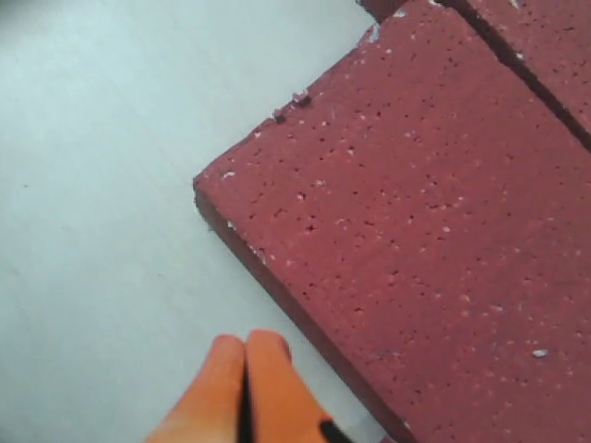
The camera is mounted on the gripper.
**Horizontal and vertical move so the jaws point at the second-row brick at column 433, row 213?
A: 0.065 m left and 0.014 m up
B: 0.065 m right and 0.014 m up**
B

